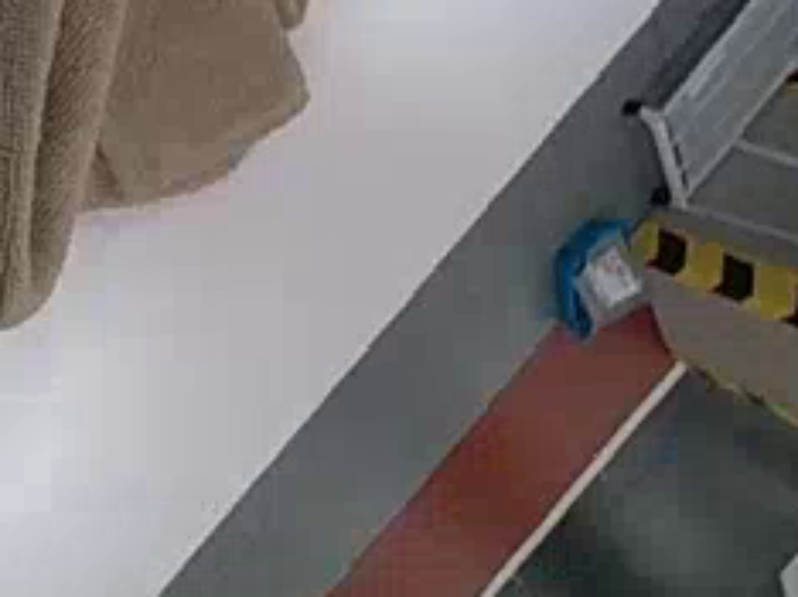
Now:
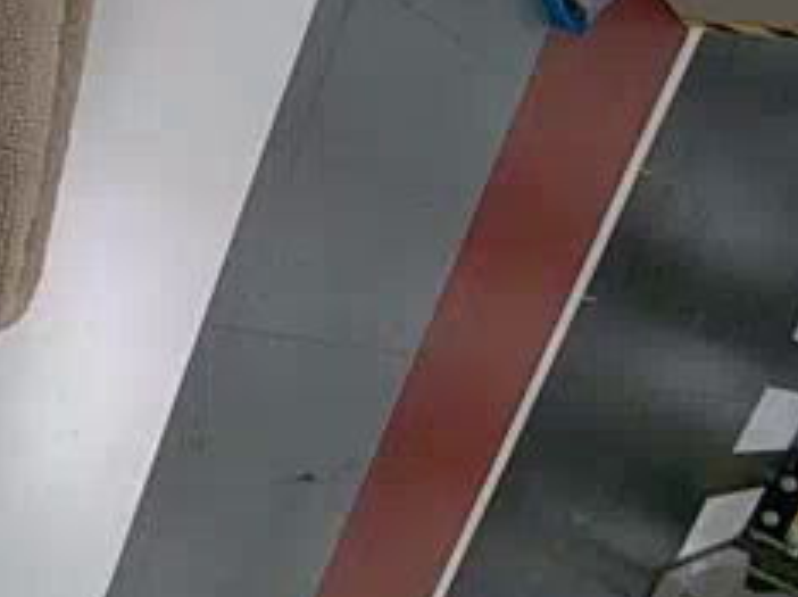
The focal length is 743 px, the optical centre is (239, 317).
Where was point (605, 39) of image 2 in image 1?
[602, 348]
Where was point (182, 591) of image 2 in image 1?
out of view
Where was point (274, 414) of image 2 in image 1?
out of view
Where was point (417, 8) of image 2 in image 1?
[447, 268]
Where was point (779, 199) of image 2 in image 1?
[714, 539]
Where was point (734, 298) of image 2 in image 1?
out of view
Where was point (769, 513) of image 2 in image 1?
out of view
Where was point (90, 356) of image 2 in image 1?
[49, 592]
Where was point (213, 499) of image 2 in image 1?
out of view
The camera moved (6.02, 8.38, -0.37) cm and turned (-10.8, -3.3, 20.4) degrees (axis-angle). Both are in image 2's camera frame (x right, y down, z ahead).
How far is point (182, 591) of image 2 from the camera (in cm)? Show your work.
In image 1: out of view, so can't triangulate
Depth ≈ 196.8 cm
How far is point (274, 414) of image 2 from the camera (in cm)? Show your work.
In image 1: out of view, so can't triangulate
Depth ≈ 192.7 cm
